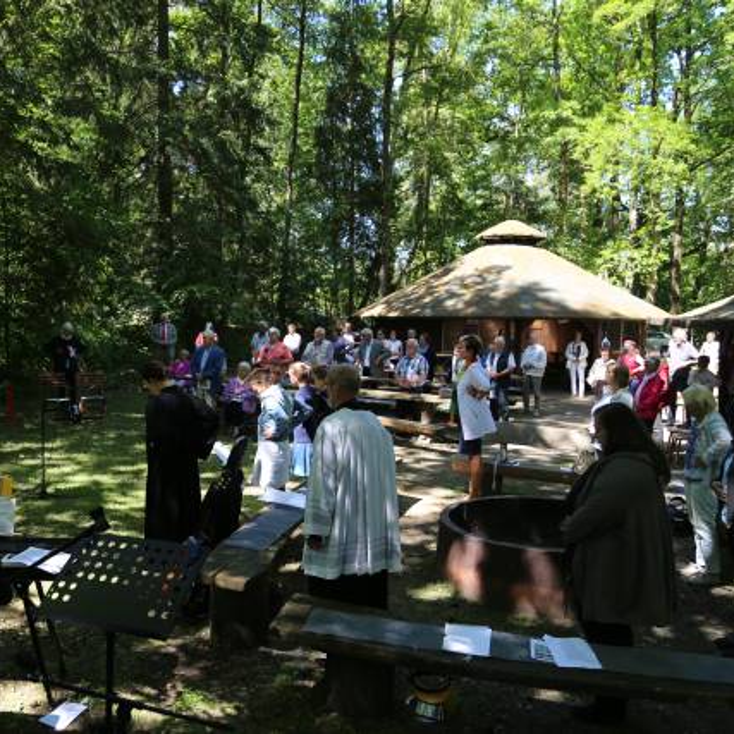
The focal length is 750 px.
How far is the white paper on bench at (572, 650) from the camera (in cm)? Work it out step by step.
Opposite edges: (543, 637), (601, 668)
Actual size ≈ 32.7 cm
Size in pixels = √((601 − 543)² + (668 − 637)²) = 66 px
Distance from the camera = focal length × actual size ÷ size in pixels = 750 × 32.7 ÷ 66 = 371.6 cm
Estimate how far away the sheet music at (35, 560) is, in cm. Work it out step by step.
Opposite edges: (6, 555), (65, 564)
Actual size ≈ 32.3 cm
Size in pixels = √((65 − 6)² + (564 − 555)²) = 60 px
Distance from the camera = focal length × actual size ÷ size in pixels = 750 × 32.3 ÷ 60 = 403.7 cm
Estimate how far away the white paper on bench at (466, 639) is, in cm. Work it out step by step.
Opposite edges: (442, 637), (491, 642)
Actual size ≈ 25.3 cm
Size in pixels = √((491 − 442)² + (642 − 637)²) = 49 px
Distance from the camera = focal length × actual size ÷ size in pixels = 750 × 25.3 ÷ 49 = 387.2 cm
